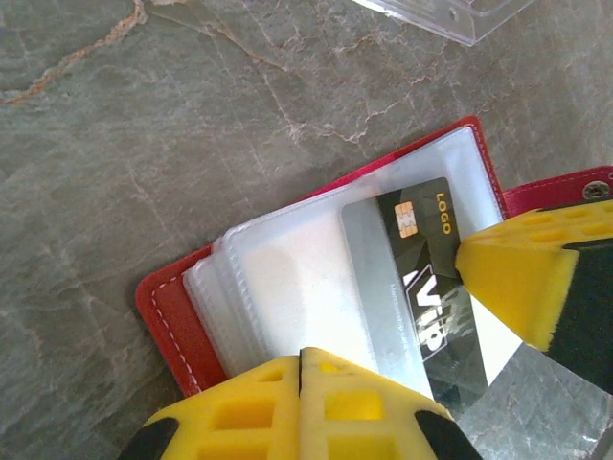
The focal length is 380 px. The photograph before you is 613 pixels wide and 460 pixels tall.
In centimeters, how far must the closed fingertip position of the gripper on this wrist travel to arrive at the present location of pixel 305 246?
3.1

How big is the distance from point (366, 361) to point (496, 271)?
0.177ft

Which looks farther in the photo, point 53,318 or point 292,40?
point 292,40

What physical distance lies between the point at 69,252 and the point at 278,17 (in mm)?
93

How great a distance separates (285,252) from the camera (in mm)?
97

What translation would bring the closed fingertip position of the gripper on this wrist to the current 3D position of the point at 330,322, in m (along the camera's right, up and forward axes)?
(0.007, 0.009, 0.011)

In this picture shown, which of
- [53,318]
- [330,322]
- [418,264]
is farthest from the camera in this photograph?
[418,264]

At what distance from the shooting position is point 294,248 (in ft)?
0.325

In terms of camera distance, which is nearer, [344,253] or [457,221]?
[344,253]

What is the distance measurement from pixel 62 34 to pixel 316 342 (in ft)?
0.314

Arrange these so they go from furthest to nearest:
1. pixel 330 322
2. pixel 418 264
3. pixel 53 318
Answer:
pixel 418 264 > pixel 330 322 > pixel 53 318

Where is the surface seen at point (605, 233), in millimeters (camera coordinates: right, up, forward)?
(92, -1, 113)

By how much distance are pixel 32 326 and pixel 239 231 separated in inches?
1.85

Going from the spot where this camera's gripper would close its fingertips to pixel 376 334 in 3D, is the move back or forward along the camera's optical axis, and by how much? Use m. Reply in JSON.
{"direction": "forward", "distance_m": 0.020}

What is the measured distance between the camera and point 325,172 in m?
0.124

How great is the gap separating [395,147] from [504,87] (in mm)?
104

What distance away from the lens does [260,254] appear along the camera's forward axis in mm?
93

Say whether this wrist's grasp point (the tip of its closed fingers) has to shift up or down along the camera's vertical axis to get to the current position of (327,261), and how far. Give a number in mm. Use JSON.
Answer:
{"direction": "up", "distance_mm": 26}

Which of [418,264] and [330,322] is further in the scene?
[418,264]

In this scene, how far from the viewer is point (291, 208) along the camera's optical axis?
3.97 inches

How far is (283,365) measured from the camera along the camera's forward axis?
0.268ft

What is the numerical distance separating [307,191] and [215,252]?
0.136ft

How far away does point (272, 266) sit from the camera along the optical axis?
9.5 cm

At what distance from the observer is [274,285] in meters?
0.095

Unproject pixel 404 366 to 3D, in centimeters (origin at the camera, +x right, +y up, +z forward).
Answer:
(3.3, -4.3, 11.9)

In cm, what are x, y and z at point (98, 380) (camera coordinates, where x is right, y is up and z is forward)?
(-4.5, -3.3, 8.2)

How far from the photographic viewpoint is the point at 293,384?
7.3cm
